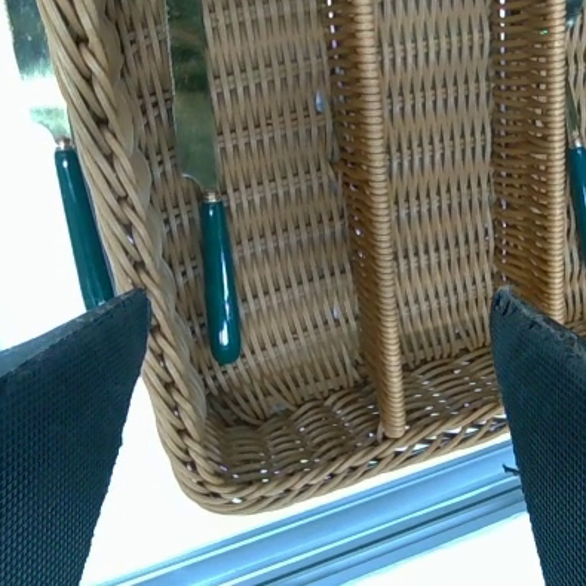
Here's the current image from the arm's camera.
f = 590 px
Which half of the photo should I crop off to remove the dark green handle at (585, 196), left or right?
Answer: right
Would tapping the dark green handle from the right move it closer to the middle of the image?
Answer: yes
